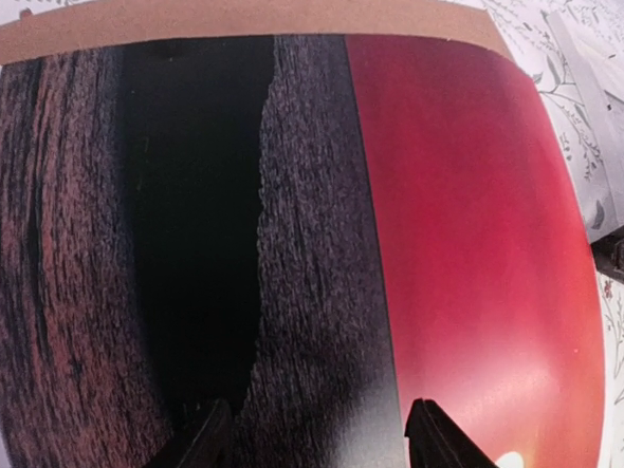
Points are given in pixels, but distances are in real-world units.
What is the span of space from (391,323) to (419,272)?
0.021 meters

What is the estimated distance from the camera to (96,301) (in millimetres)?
92

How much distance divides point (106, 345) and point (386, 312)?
0.293ft

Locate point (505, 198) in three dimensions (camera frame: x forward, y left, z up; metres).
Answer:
(0.144, -0.086, 0.016)

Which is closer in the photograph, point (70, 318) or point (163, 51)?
point (70, 318)

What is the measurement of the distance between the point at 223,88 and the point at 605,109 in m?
0.303

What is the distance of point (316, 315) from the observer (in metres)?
0.110

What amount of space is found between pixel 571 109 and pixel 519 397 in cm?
19.8

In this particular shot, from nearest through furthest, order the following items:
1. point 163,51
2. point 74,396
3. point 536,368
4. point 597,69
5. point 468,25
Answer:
point 74,396, point 163,51, point 536,368, point 468,25, point 597,69

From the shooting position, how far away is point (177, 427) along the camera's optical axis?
91 millimetres

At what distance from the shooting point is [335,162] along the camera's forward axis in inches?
4.77

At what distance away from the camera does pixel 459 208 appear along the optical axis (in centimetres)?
13.4

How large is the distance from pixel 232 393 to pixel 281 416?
0.017 meters

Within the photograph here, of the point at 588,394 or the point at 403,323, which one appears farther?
the point at 588,394

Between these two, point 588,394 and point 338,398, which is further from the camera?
point 588,394

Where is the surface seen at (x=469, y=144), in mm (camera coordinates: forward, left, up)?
(143, -68, 39)

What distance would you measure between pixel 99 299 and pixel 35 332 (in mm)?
25

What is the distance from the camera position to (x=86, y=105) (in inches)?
3.91

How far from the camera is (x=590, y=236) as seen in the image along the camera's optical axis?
0.579 feet

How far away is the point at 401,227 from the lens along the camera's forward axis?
124 mm

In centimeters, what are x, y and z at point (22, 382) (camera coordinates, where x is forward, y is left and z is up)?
(7.9, 8.8, -4.5)

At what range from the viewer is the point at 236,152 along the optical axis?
0.367 ft

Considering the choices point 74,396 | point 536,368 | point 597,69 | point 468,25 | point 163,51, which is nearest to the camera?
point 74,396
